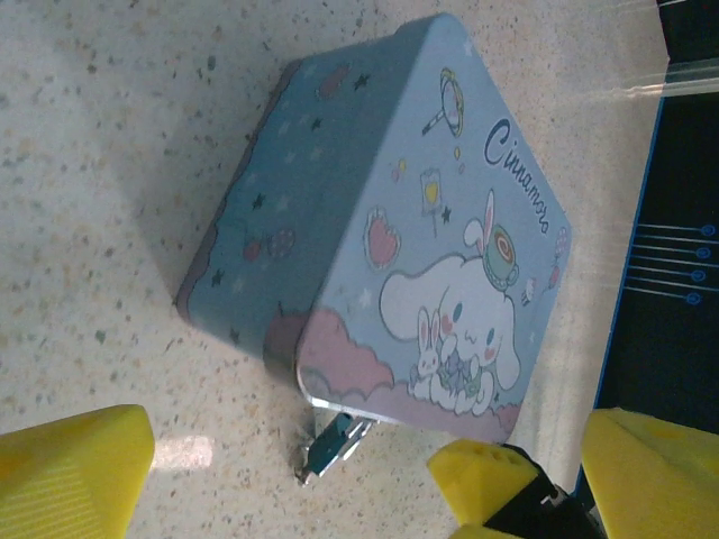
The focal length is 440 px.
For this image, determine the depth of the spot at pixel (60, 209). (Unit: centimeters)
Approx. 13.3 cm
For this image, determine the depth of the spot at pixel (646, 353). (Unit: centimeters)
Approx. 70.2 cm
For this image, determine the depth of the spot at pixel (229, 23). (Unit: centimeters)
Approx. 16.3 cm
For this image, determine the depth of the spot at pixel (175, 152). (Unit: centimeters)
Approx. 15.6 cm
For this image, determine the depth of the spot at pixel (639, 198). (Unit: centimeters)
Approx. 72.9 cm
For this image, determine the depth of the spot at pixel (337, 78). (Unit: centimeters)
Approx. 15.3 cm
